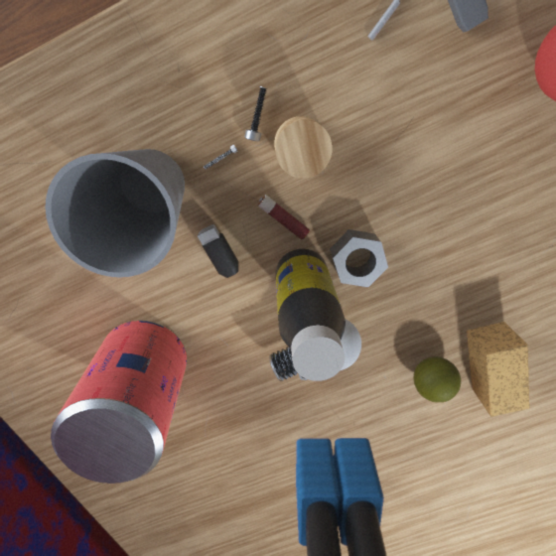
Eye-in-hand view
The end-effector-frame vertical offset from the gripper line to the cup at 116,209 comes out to one centimetre up.
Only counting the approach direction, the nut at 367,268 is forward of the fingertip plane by twenty-four centimetres.
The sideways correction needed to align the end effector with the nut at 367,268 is six centimetres right.
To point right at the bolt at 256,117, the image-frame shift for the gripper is up.
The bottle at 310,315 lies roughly fifteen centimetres from the fingertips.
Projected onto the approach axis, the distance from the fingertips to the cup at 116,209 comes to twenty-two centimetres.
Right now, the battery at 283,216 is twenty-four centimetres from the gripper tips.
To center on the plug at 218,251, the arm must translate left.
